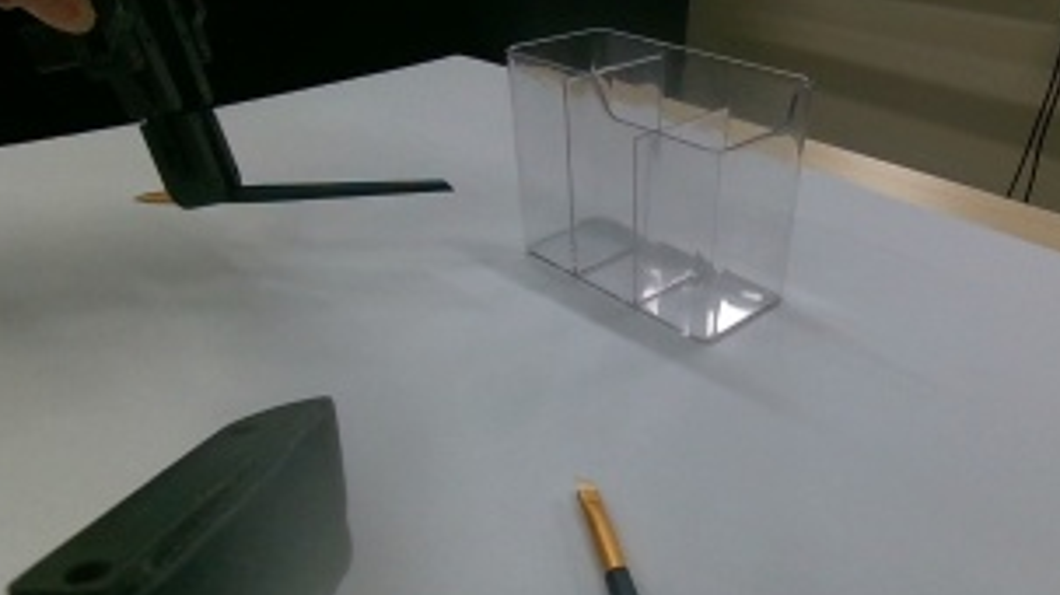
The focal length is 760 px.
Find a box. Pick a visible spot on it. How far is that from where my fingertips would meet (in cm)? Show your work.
Where the fingertips would meet: at (703, 416), depth ≈ 11.2 cm
Box: at (655, 173), depth ≈ 29.9 cm
Forward = object depth - fingertip depth = 29.9 - 11.2 = 18.7 cm
Right of the fingertips ≈ -0.4 cm
Down from the fingertips ≈ -8.5 cm
Distance = √(forward² + right² + down²) = √(18.7² + (-0.4)² + (-8.5)²) = 20.5 cm
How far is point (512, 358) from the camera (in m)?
0.32
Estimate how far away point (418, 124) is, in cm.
56.0
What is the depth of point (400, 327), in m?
0.34
